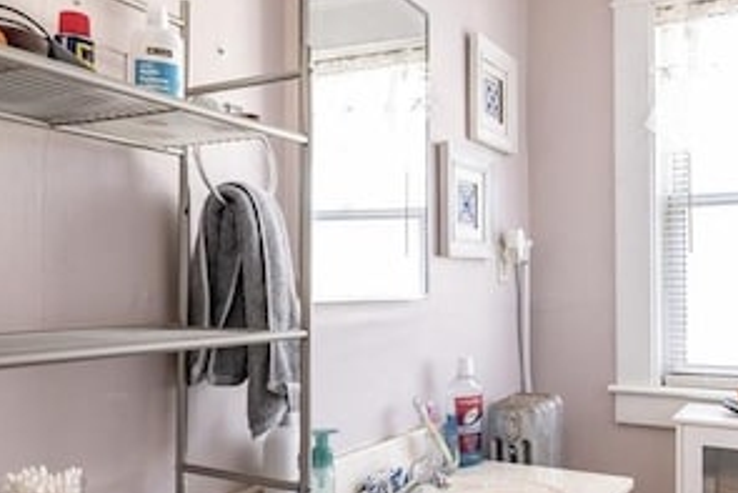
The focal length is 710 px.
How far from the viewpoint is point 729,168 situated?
2.10 metres

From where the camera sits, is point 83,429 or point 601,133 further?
point 601,133

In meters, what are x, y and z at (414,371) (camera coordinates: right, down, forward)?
(0.12, 0.32, 1.76)

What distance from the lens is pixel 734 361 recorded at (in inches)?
80.4

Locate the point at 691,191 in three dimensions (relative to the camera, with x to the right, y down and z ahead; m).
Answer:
(1.01, -0.17, 2.15)

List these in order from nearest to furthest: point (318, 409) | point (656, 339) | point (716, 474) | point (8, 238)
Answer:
point (8, 238) < point (318, 409) < point (716, 474) < point (656, 339)

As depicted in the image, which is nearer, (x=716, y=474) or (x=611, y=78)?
(x=716, y=474)

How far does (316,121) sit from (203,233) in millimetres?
466

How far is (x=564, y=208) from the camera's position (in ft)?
7.67

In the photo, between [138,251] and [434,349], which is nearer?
[138,251]

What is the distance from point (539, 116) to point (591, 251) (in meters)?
0.49

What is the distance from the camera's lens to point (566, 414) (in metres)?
2.26

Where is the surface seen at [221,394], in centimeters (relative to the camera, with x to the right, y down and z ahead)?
(-25, 26, 125)

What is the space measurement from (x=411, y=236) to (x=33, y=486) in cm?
111

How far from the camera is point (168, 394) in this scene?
3.83 ft

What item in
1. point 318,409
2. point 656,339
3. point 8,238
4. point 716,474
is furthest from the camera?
point 656,339

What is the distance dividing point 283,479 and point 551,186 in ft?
5.01

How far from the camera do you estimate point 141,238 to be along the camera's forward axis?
1.15m

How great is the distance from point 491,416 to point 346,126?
92cm

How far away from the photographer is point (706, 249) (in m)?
2.12

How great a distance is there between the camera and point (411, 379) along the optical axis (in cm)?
175

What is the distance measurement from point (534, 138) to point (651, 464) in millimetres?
1138

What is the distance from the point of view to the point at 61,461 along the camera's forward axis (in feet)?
3.31
